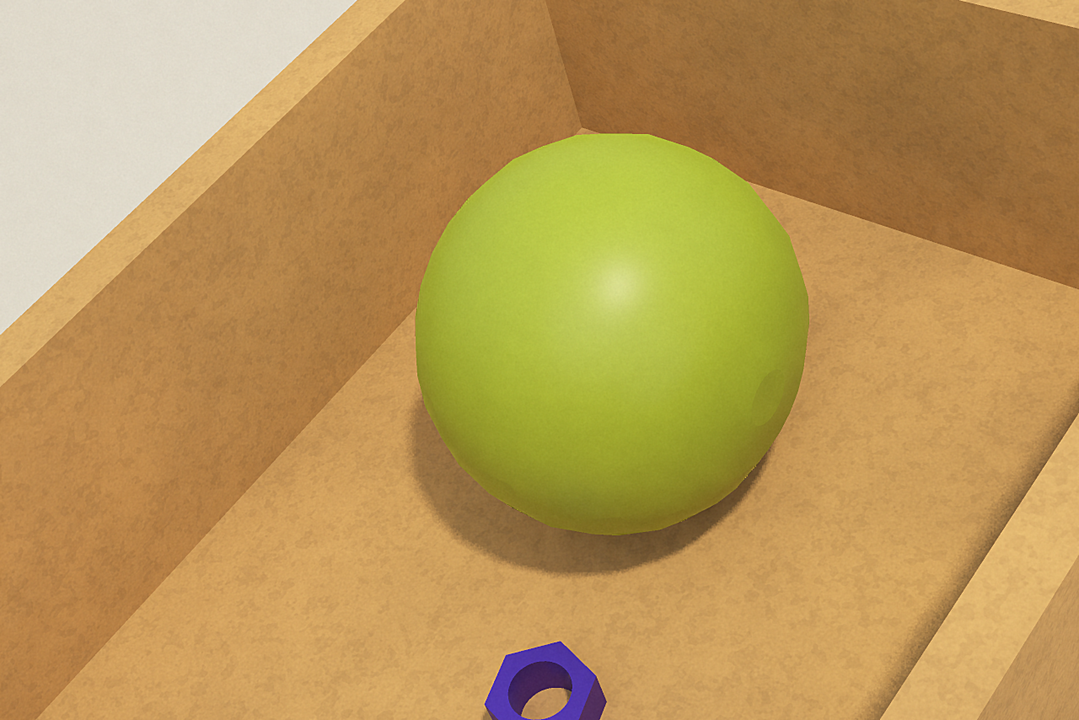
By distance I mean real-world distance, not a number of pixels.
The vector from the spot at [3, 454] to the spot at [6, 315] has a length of 13.5 centimeters.
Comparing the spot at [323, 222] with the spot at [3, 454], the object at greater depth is the spot at [323, 222].
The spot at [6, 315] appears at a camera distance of 44.9 centimeters.
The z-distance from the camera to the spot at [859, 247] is 38.8 centimeters.
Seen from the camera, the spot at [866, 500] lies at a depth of 34.2 centimeters.
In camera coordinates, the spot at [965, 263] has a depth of 37.7 centimeters.
